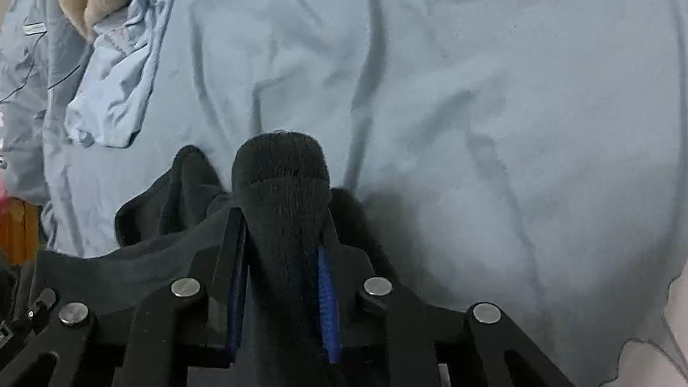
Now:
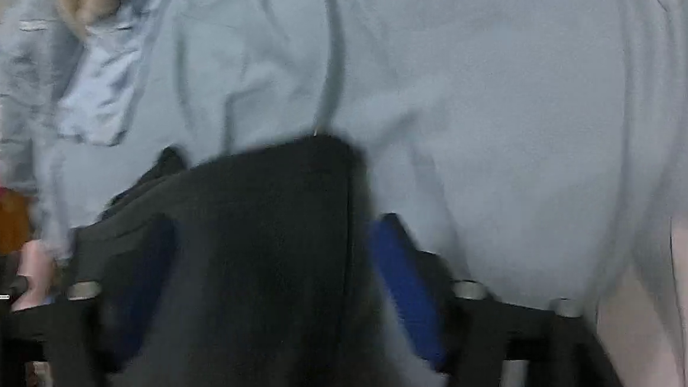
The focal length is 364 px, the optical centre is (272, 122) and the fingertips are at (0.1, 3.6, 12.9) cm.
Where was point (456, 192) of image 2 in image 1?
[518, 175]
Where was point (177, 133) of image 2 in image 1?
[197, 130]
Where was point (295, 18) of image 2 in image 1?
out of view
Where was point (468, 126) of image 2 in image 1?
[526, 103]
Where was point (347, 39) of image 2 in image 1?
[389, 15]
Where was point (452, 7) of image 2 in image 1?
out of view
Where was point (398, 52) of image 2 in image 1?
[446, 27]
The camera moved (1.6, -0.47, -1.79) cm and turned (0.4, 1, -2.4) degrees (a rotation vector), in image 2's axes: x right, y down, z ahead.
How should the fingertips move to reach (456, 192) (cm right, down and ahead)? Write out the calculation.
In image 1: (518, 175)
Lens distortion: too large to triangulate
Estimated depth ≈ 13.5 cm
Right of the camera ≈ 7.6 cm
Down from the camera ≈ 2.9 cm
Offset = (right, down, depth) − fingertips = (7.6, 2.9, 13.5) − (0.1, 3.6, 12.9) = (7.5, -0.7, 0.6) cm
Between the fingers? no
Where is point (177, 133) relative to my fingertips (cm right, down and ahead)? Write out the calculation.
In image 1: (197, 130)
Lens distortion: too large to triangulate
Estimated depth ≈ 29.0 cm
Right of the camera ≈ -7.8 cm
Down from the camera ≈ 0.9 cm
Offset = (right, down, depth) − fingertips = (-7.8, 0.9, 29.0) − (0.1, 3.6, 12.9) = (-7.9, -2.7, 16.1) cm
Between the fingers? no
